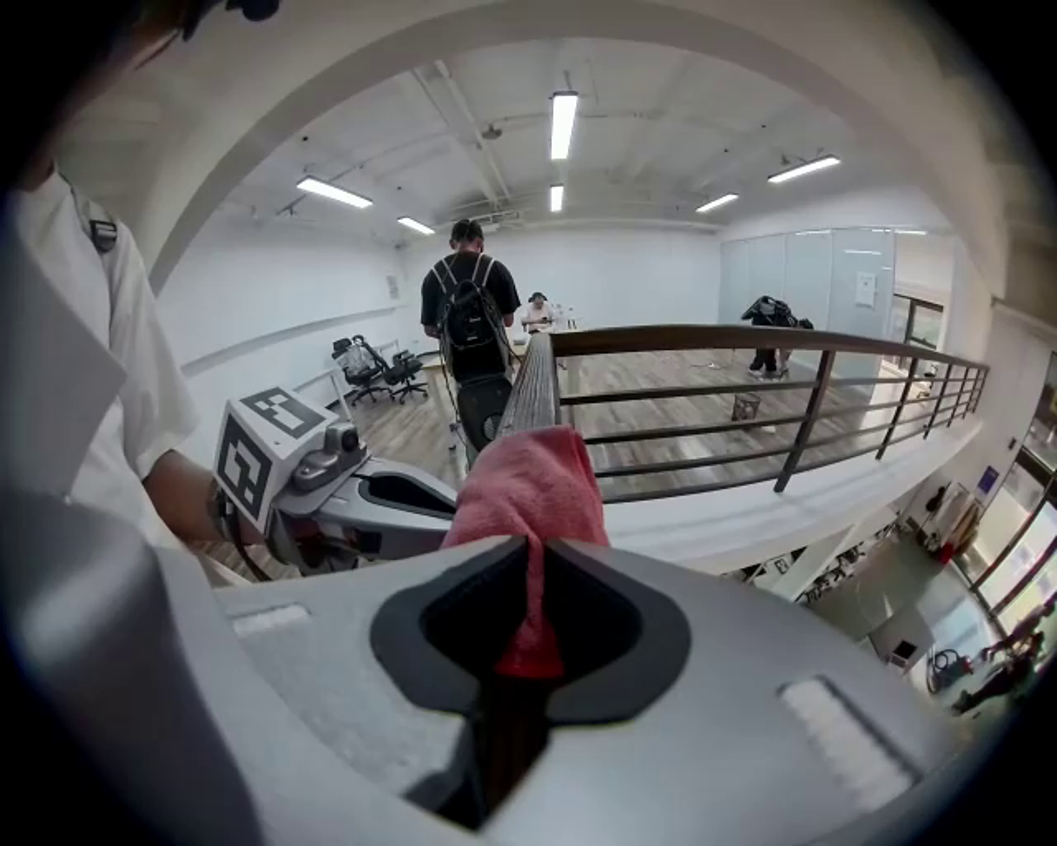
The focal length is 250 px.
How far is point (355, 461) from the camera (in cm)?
17.7
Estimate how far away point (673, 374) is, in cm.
296.2
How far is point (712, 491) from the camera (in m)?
1.103
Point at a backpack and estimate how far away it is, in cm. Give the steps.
Position in the image: (471, 327)
Opposite edges: (463, 277), (479, 377)
Apparent span = √((479 - 463)² + (377 - 277)²) = 101 px
Actual span ≈ 48.3 cm
Distance from the camera = focal length × actual span / apparent span = 250 × 48.3 / 101 = 119.6 cm
